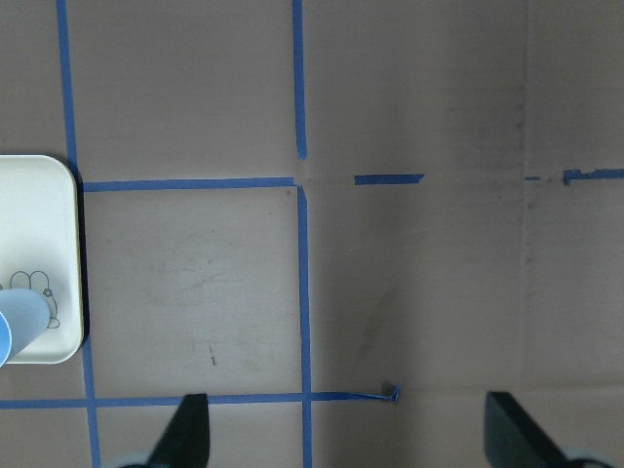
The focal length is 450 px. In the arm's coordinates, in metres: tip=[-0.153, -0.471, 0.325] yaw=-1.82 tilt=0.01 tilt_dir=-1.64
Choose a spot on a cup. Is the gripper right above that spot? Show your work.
Cup: pixel (24, 312)
Where the gripper would land: (323, 257)
Offset right in the picture ≈ -0.294 m
Offset up in the picture ≈ -0.044 m
Picture right, in the arm's axes = (cos(yaw), sin(yaw)) = (cos(-1.82), sin(-1.82)) = (-0.247, -0.969)
Picture up, in the arm's axes = (-sin(yaw), cos(yaw)) = (0.969, -0.247)
Move = offset right × picture right + offset up × picture up = -0.294 × (-0.247, -0.969) + (-0.044) × (0.969, -0.247) = (0.030, 0.296) m
Goal = tip + move = (-0.153, -0.471) + (0.030, 0.296) = (-0.123, -0.175) m
Distance to move = √(0.030² + 0.296²) = 0.298 m
Lined up (within 0.02 m)? 0.298 ≥ 0.02, so no
